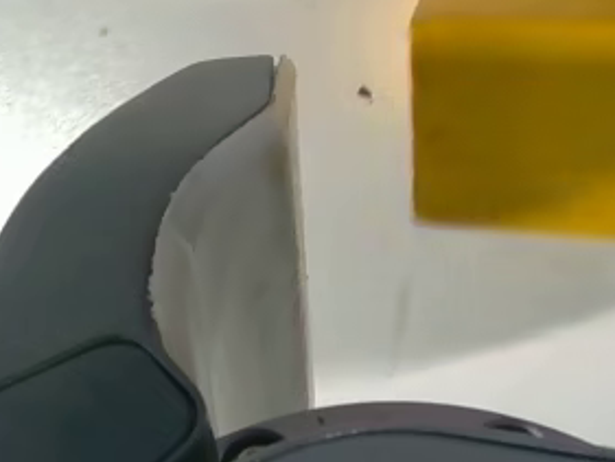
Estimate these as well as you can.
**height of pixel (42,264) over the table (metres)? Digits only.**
0.115

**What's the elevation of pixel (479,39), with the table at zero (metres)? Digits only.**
0.041

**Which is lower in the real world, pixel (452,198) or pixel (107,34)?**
pixel (107,34)

